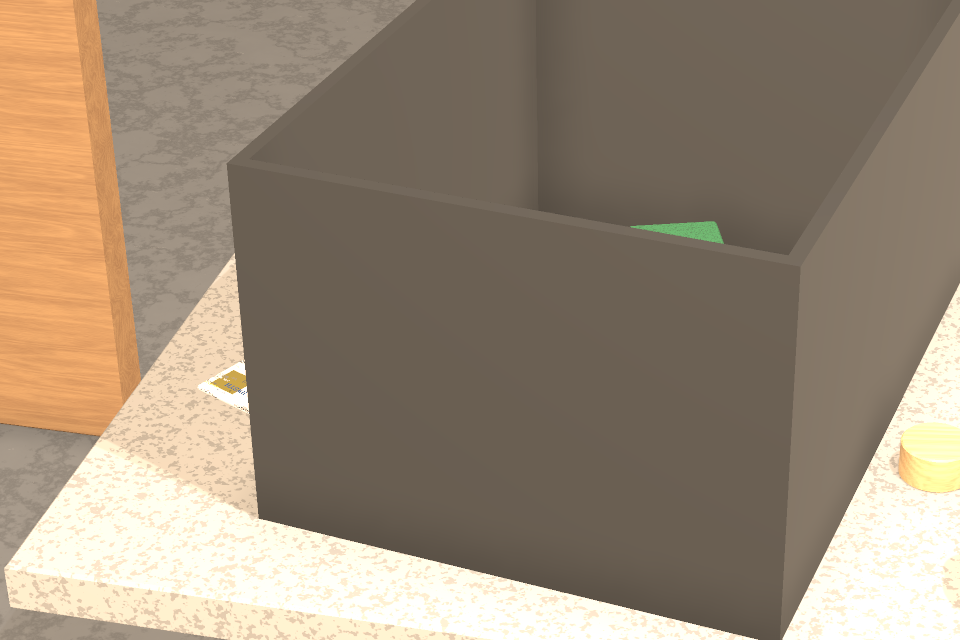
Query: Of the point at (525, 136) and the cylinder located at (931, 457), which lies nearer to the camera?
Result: cylinder located at (931, 457)
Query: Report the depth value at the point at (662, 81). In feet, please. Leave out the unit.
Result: 4.8
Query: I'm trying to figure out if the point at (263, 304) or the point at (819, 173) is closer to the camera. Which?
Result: point at (263, 304)
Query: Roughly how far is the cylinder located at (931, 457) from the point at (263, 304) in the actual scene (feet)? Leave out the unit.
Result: 1.2
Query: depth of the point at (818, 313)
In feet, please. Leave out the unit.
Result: 3.5
